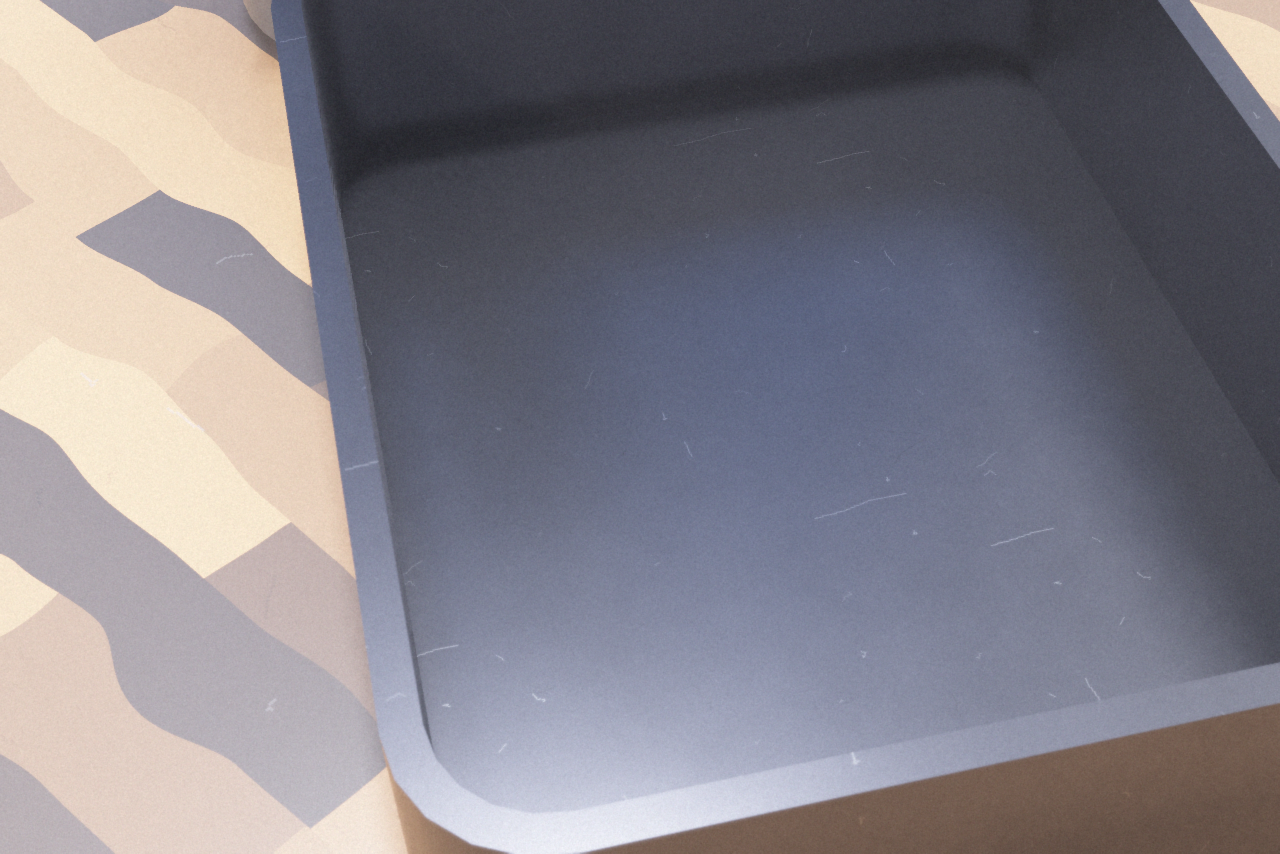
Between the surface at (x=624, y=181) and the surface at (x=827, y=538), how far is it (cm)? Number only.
14.1

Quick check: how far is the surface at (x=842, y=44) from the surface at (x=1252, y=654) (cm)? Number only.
22.8

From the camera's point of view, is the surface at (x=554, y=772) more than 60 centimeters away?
no

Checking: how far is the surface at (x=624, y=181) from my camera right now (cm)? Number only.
51.1

